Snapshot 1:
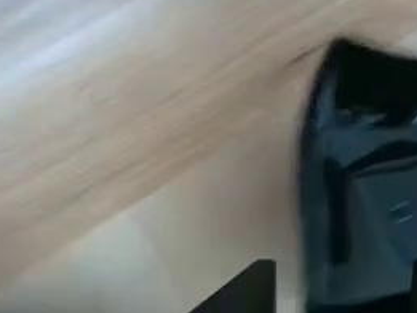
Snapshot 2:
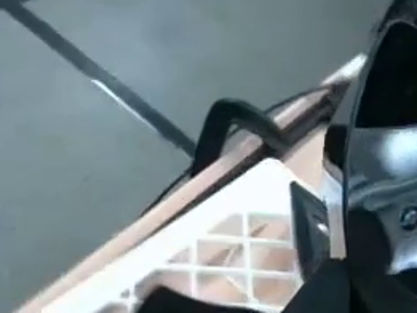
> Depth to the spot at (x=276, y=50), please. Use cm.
216 cm
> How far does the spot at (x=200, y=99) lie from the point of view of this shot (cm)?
187 cm
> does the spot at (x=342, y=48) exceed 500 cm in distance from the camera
nope
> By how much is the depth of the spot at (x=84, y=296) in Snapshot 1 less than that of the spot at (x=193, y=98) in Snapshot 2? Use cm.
172 cm
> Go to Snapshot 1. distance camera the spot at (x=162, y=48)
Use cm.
15 cm
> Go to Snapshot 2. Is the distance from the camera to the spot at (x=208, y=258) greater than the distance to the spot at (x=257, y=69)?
nope
